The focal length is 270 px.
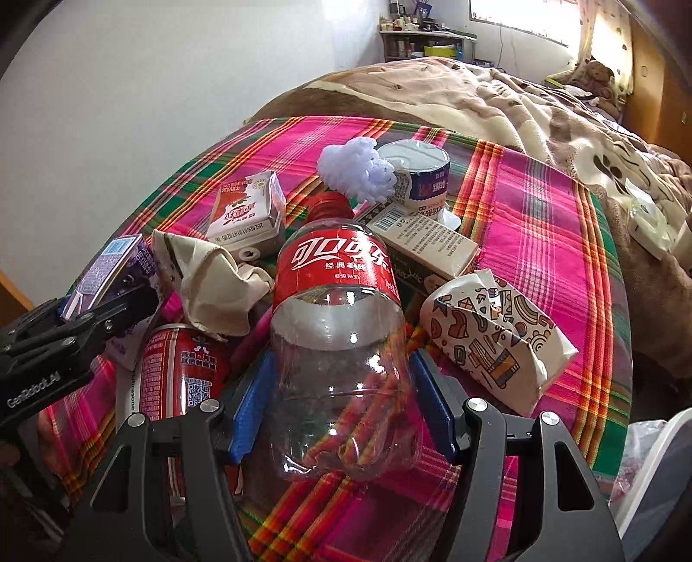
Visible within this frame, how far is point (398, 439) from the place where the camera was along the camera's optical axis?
0.084 meters

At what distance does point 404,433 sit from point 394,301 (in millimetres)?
52

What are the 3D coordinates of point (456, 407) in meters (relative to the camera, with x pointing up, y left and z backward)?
(-0.037, -0.036, -0.071)

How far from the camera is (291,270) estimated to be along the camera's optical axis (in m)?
0.109

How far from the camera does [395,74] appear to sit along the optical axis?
578 millimetres

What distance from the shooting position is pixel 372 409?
0.276 ft

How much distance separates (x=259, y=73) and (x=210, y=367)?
1480 mm

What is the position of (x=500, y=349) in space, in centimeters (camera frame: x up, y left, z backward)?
(-2.8, -7.3, -10.3)

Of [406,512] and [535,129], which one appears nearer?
[406,512]

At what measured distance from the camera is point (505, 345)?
101 millimetres

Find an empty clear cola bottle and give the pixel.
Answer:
(337,327)

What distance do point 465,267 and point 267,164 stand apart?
250 mm

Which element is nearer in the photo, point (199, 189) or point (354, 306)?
point (354, 306)

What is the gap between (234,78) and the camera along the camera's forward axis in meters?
0.912

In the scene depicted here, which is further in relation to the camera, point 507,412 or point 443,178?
point 443,178

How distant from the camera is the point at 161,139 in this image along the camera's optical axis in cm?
82.8

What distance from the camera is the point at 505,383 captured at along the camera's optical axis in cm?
10.4

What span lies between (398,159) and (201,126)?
4.077 ft
